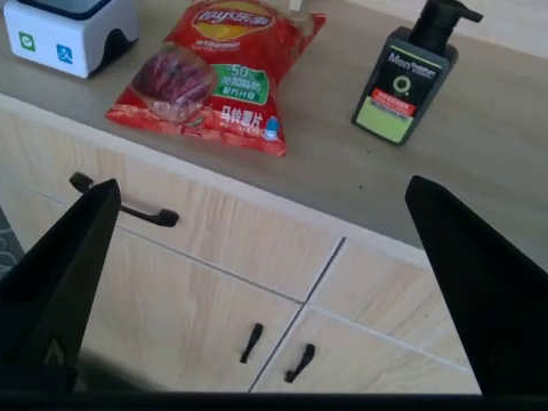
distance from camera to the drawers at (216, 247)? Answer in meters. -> roughly 0.416 meters
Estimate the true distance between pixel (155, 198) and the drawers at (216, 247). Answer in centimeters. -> roughly 8.6 centimeters
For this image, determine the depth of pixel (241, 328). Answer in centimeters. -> roughly 55.0 centimeters
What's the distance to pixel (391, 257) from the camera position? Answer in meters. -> roughly 0.342 meters
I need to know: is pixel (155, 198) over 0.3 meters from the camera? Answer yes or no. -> yes
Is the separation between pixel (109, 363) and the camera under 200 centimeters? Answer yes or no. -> yes
